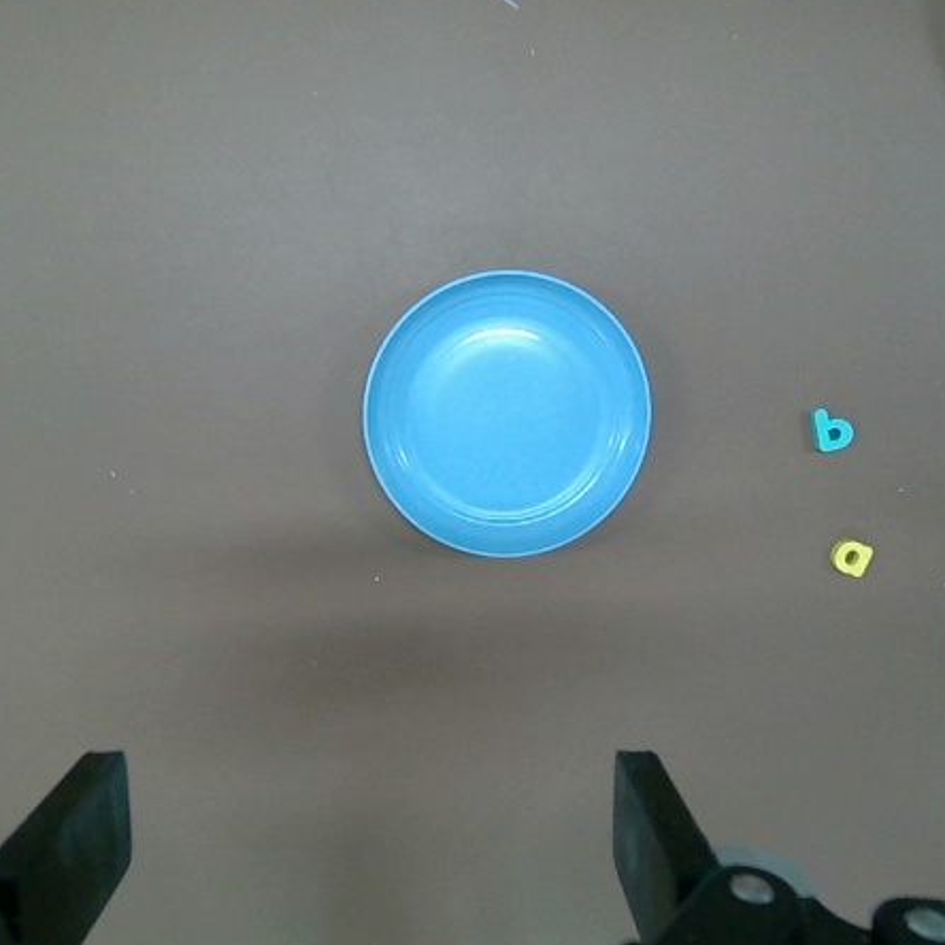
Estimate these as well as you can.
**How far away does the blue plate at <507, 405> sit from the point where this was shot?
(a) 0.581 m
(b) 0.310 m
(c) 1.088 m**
a

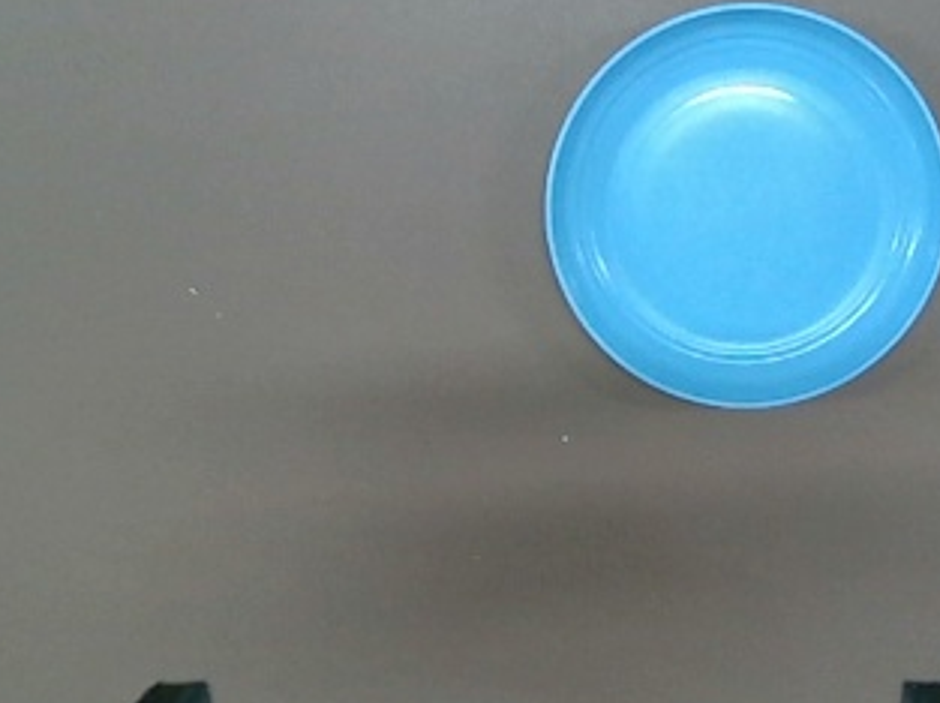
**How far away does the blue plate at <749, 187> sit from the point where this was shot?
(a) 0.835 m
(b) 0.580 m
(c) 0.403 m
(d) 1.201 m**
b

